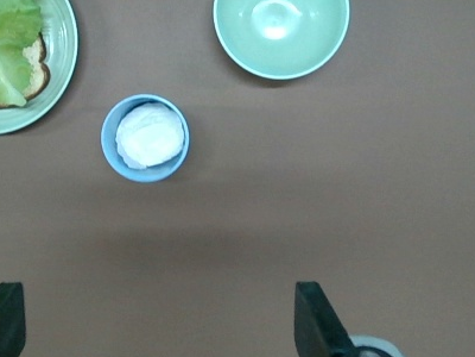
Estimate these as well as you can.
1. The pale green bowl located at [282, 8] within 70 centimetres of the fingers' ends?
Yes.
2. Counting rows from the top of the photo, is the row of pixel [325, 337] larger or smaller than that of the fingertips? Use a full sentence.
The row number is larger for pixel [325, 337].
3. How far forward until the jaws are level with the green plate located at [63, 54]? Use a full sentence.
For the fingertips to be even with the green plate located at [63, 54], the arm must advance 36 centimetres.
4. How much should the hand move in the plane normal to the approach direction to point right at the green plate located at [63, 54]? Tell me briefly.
You'd move 13 centimetres left and 10 centimetres up.
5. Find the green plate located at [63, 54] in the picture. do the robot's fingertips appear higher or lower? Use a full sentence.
In the picture, the robot's fingertips appear lower than the green plate located at [63, 54].
